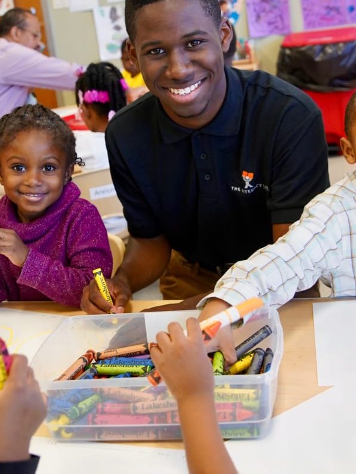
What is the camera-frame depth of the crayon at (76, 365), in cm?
113.2
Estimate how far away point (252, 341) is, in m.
1.14
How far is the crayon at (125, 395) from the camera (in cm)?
99.9
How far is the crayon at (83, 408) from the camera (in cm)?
100.6
